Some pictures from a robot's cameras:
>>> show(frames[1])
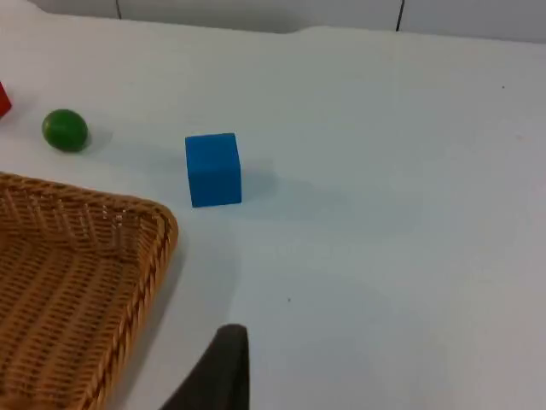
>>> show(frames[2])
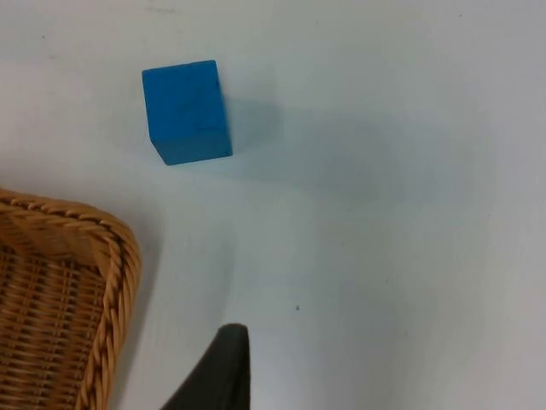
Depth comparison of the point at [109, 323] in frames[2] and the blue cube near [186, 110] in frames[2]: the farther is the blue cube near [186, 110] in frames[2].
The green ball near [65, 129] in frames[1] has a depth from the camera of 20.8 inches.
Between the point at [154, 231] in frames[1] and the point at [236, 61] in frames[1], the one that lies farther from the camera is the point at [236, 61] in frames[1].
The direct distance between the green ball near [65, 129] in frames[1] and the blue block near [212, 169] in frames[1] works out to 6.6 inches.
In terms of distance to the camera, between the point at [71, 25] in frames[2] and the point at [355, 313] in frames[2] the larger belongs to the point at [71, 25] in frames[2].
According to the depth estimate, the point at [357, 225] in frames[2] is 14.4 inches from the camera.
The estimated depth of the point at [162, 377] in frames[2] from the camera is 13.5 inches.
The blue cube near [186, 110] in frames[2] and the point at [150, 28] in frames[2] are 4.5 inches apart.
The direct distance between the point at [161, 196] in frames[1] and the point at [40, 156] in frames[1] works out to 5.7 inches.
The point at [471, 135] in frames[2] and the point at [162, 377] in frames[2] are 10.8 inches apart.
